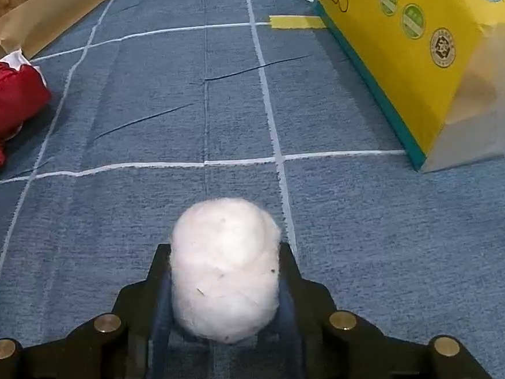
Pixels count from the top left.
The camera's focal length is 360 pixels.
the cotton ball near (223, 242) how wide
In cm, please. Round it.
Around 3 cm.
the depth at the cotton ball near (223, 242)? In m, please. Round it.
Around 0.10 m.
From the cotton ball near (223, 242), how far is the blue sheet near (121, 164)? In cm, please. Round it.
Around 8 cm.
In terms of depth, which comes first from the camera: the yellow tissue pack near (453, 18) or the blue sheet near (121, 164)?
The yellow tissue pack.
